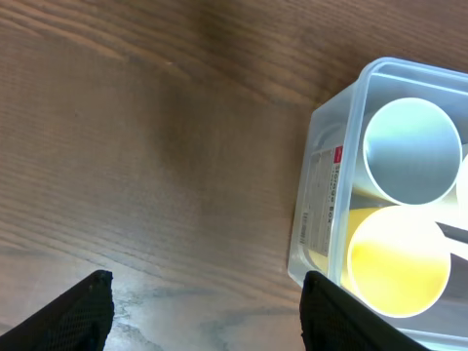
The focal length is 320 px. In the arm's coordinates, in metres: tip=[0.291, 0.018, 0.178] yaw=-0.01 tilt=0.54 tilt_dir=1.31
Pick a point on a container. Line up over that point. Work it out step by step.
Container: at (463, 323)
Going straight down, the gripper lands at: (168, 228)
Error right in the picture ≈ 0.294 m
Error up in the picture ≈ -0.094 m
Picture right, in the arm's axes = (cos(yaw), sin(yaw)) = (cos(-0.01), sin(-0.01)) = (1.000, -0.010)
Picture up, in the arm's axes = (-sin(yaw), cos(yaw)) = (0.010, 1.000)
Move = error right × picture right + error up × picture up = 0.294 × (1.000, -0.010) + (-0.094) × (0.010, 1.000) = (0.293, -0.097) m
Target = tip + move = (0.291, 0.018) + (0.293, -0.097) = (0.584, -0.079) m
Distance to move = √(0.293² + (-0.097)²) = 0.309 m
Lined up before the move (within 0.02 m)? 0.309 ≥ 0.02, so no
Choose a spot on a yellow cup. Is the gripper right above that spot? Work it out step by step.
Yellow cup: at (398, 254)
Going straight down, the gripper lands at: (168, 228)
Error right in the picture ≈ 0.161 m
Error up in the picture ≈ -0.011 m
Picture right, in the arm's axes = (cos(yaw), sin(yaw)) = (cos(-0.01), sin(-0.01)) = (1.000, -0.010)
Picture up, in the arm's axes = (-sin(yaw), cos(yaw)) = (0.010, 1.000)
Move = error right × picture right + error up × picture up = 0.161 × (1.000, -0.010) + (-0.011) × (0.010, 1.000) = (0.161, -0.013) m
Target = tip + move = (0.291, 0.018) + (0.161, -0.013) = (0.452, 0.005) m
Distance to move = √(0.161² + (-0.013)²) = 0.162 m
Lined up (within 0.02 m)? 0.162 ≥ 0.02, so no
